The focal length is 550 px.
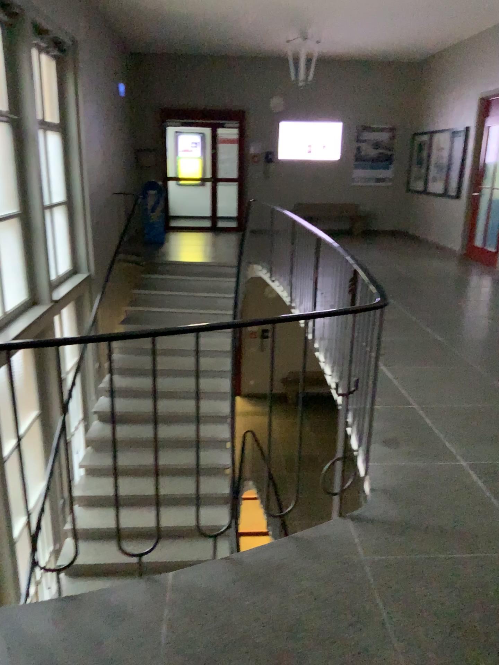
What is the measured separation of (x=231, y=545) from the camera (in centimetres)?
213

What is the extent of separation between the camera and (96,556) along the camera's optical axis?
6.35 feet

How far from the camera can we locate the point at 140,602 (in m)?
1.84

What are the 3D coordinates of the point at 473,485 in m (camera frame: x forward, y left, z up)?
(2.57, -1.04, -0.75)

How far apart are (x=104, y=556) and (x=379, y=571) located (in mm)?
991

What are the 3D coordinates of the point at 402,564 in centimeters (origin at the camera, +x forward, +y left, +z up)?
(206, -57, -89)

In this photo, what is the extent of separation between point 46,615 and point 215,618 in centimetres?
54

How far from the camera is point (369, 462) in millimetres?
2748

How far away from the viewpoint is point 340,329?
4.19m

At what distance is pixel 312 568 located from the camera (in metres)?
2.02

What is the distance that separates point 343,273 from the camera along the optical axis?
4090 mm

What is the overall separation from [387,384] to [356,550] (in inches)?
69.6

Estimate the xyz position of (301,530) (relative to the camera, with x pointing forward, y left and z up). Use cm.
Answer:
(225, -22, -83)

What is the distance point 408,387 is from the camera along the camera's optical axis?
371cm

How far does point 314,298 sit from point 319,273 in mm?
209

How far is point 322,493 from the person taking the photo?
2.41m
